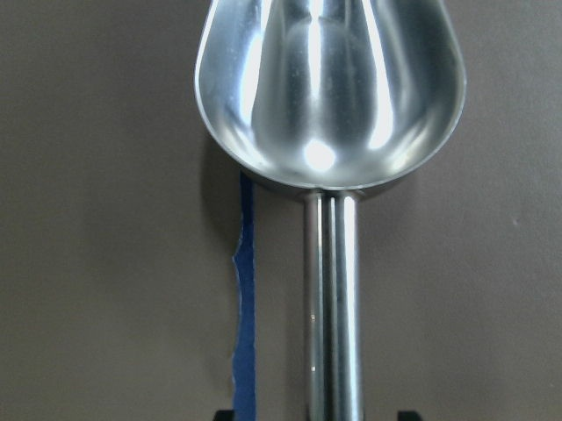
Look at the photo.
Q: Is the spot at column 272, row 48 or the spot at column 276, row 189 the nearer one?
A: the spot at column 276, row 189
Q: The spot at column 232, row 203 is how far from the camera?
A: about 186 mm
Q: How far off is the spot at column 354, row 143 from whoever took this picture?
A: about 165 mm
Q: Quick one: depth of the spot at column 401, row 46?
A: about 171 mm
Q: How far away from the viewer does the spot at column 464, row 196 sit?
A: about 184 mm
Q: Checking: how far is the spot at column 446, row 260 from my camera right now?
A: about 181 mm
